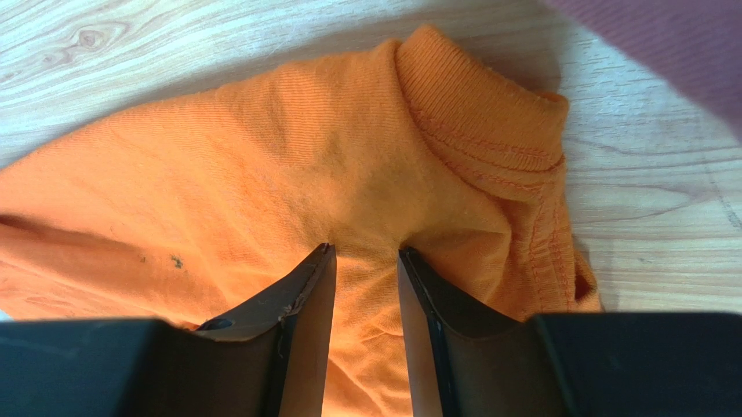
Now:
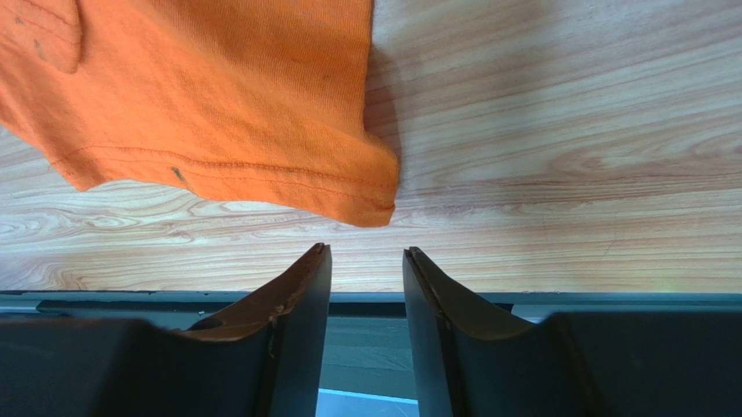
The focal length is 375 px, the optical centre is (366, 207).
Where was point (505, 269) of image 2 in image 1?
out of view
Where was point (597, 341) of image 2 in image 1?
on the gripper
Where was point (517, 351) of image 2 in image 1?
on the gripper
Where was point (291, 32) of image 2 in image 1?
out of view
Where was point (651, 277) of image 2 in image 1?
out of view
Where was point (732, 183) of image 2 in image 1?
out of view
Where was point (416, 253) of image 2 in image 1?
on the gripper
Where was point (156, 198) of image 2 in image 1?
out of view
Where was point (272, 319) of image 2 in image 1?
on the gripper
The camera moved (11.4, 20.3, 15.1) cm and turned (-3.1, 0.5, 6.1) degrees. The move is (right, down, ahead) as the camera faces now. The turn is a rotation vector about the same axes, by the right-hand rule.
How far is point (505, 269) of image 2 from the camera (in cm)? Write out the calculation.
Same point in image 1: out of view, so can't triangulate
Depth by eye ≈ 17.1 cm
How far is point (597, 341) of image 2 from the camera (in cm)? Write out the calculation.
Same point in image 1: it moves with the camera, so can't triangulate
Depth by eye ≈ 3.3 cm
